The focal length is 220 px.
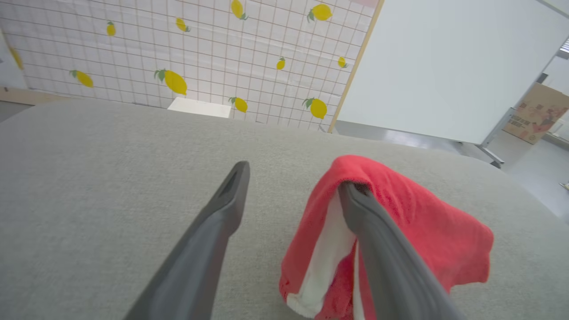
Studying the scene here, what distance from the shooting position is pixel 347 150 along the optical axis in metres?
0.416

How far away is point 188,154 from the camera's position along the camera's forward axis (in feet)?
1.003

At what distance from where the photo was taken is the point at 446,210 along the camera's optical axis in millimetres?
152

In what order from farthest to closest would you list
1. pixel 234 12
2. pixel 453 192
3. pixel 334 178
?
pixel 234 12, pixel 453 192, pixel 334 178

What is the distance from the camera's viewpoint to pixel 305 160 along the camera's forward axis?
35.5 cm

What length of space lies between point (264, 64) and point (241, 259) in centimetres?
75.3

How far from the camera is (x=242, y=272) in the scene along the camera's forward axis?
0.652 ft

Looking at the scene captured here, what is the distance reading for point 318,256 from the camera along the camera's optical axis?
12.0 cm

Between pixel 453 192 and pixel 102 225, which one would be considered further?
pixel 453 192

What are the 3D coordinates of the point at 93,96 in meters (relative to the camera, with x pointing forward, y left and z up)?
(0.842, 0.759, 0.218)

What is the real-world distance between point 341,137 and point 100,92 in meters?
0.948

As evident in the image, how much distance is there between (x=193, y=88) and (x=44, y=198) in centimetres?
72.1

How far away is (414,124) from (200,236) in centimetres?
141.0

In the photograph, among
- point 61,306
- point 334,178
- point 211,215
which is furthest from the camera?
point 61,306

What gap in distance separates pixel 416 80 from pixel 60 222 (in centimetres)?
130.2

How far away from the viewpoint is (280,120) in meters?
0.965

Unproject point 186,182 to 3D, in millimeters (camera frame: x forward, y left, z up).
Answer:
(264, 118, -39)

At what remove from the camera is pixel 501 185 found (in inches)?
18.11

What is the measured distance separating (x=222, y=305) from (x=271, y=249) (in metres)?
0.066

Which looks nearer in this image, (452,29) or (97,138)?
(97,138)

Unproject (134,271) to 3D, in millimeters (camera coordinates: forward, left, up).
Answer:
(180, 127, -104)

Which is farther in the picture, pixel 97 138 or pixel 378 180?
pixel 97 138

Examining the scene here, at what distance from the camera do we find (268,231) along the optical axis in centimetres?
23.5
